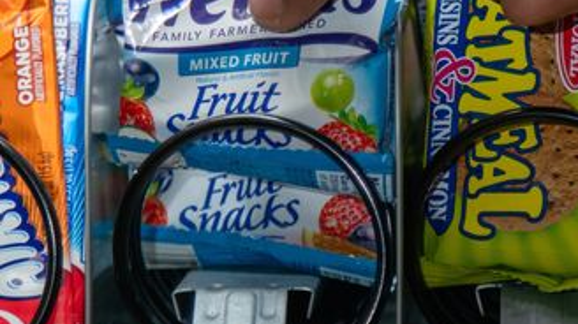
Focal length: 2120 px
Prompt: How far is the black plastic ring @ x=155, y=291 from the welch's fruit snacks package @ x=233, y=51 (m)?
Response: Approximately 0.073 metres

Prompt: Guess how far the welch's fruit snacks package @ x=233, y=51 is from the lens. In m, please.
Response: Approximately 0.592 metres

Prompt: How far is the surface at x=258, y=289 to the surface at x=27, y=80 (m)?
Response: Approximately 0.086 metres

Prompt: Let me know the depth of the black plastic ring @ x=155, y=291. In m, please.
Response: Approximately 0.603 metres

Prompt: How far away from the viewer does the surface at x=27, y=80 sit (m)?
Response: Approximately 0.580 metres

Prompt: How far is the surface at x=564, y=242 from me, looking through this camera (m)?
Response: Approximately 0.587 metres

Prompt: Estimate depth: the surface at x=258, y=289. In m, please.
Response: Approximately 0.586 metres

